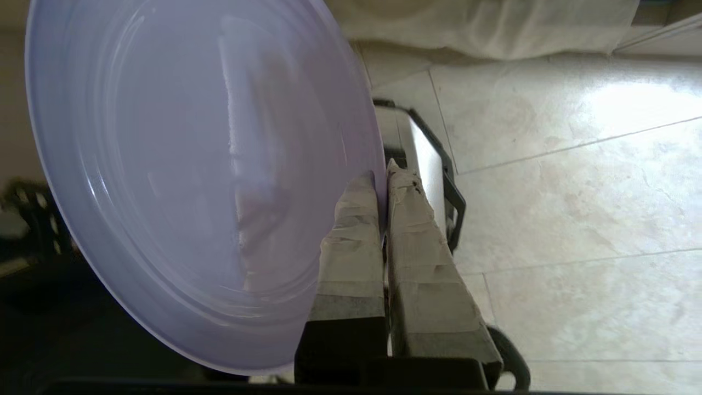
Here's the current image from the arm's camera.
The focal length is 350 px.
**Question:** Tell me the distance between the spot at (157, 225) and the plate @ (192, 182). Report lengths in m.
**Answer:** around 0.034 metres

**Question:** Can you tell how far the spot at (157, 225) is from the camera, in m?
**Answer:** around 0.201 metres

**Question:** Answer this for the image: the plate @ (192, 182) closer to the camera than the spot at (601, 308)?
**Answer:** yes

**Question:** Estimate the true distance between the spot at (538, 345) and the spot at (181, 190). Report lengths in m.
**Answer:** around 1.244 metres

